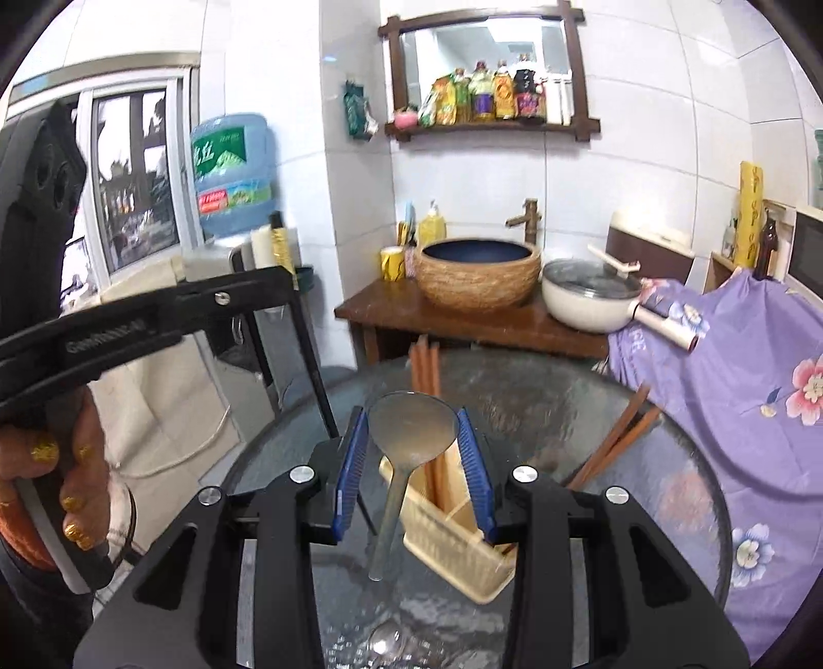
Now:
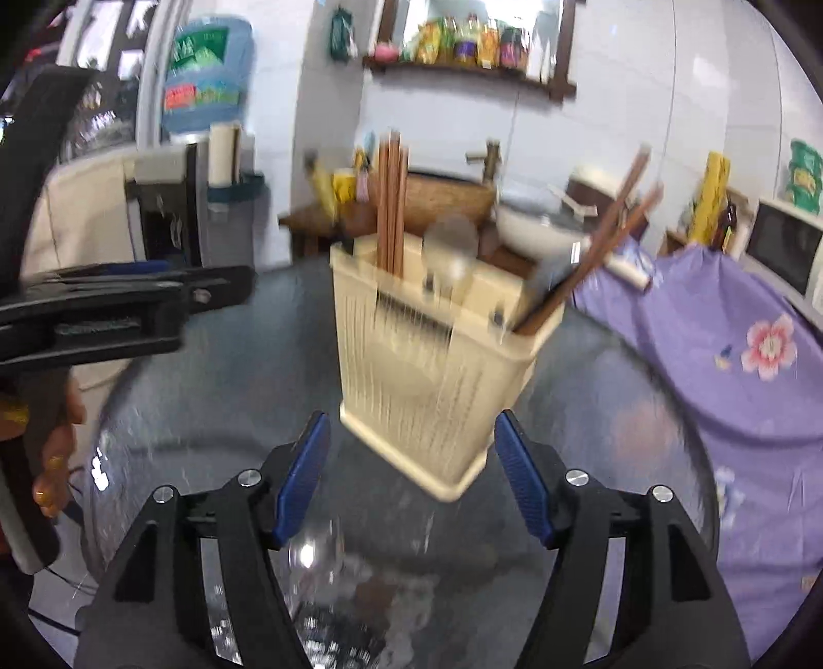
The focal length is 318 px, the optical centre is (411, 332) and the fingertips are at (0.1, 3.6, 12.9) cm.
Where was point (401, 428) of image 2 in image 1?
[449, 556]
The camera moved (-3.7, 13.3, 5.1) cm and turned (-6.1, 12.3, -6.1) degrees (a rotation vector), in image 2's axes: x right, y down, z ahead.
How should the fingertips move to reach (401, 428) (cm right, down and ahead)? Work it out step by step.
Same point in image 1: (449, 556)
Lens distortion: too large to triangulate
Depth ≈ 22.4 cm
Right of the camera ≈ -0.7 cm
Down from the camera ≈ 7.0 cm
From the fingertips = (right, down, depth) − fingertips = (-0.7, 7.0, 22.4) − (0.1, 3.6, 12.9) = (-0.8, 3.4, 9.5) cm
Would the fingertips close on that exact spot? no
